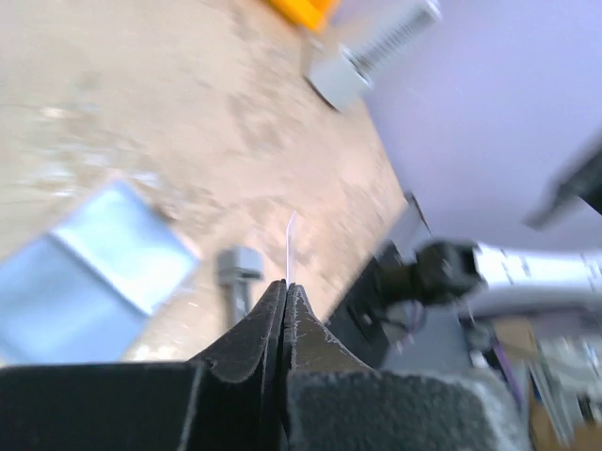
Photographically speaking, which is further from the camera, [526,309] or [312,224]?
[526,309]

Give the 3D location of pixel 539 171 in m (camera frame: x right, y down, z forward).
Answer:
(0.424, -0.104, 0.662)

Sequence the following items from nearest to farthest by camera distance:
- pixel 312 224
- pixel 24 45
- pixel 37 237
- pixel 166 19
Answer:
pixel 37 237 → pixel 24 45 → pixel 166 19 → pixel 312 224

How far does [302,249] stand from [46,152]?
0.285m

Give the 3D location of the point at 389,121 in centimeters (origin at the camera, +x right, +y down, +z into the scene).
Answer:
(16.8, -21.7, 74.3)

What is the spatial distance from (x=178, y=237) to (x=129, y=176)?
0.066 meters

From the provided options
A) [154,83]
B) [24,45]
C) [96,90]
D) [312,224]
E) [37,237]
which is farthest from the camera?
[312,224]

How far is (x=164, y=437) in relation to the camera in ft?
0.095

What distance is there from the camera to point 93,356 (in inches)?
9.50

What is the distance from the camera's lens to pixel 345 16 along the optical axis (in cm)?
68.9

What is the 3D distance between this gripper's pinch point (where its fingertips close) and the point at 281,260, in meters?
0.283

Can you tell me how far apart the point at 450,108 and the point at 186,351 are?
0.620 m

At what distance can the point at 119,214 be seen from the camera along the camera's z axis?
27.2 cm

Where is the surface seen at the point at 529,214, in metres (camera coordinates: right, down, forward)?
(0.431, -0.027, 0.705)

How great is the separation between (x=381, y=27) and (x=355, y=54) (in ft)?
0.168

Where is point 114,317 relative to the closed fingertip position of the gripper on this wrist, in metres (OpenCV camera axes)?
(-0.128, 0.038, 0.109)

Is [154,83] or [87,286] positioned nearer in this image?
[87,286]

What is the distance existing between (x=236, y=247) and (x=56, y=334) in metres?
0.154

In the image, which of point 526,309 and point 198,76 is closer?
point 198,76

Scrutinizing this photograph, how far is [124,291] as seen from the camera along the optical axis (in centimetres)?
26.9

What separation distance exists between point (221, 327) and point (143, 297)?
0.087 m

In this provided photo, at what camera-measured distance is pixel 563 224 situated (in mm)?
681

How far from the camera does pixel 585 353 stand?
125.1cm

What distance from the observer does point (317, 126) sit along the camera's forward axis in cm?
57.1

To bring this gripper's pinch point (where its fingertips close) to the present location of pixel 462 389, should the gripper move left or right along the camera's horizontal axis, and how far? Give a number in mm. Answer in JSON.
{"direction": "right", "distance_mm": 22}

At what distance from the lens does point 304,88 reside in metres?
0.568

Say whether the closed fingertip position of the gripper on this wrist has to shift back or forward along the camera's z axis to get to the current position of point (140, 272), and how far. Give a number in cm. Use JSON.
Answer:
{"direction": "forward", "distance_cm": 13.0}
